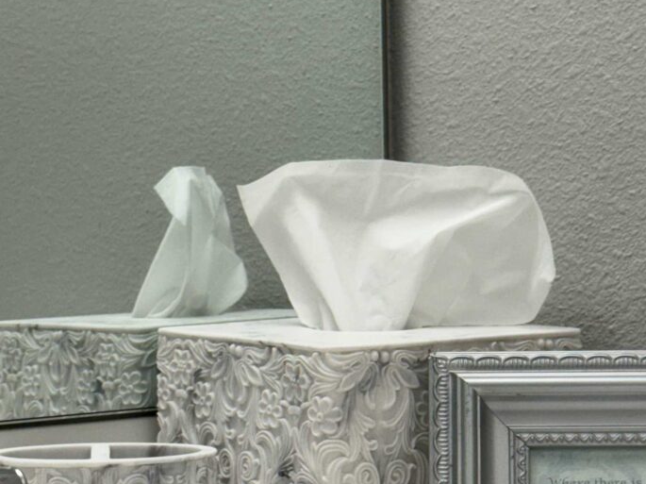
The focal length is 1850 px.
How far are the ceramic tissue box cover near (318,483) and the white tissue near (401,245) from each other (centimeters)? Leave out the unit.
13.7

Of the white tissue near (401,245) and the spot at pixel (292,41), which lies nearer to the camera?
white tissue near (401,245)

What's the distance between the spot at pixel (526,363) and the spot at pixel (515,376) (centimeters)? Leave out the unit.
0.8

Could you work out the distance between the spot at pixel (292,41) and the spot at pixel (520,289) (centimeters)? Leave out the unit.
22.3

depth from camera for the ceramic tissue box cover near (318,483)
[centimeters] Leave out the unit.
76.9

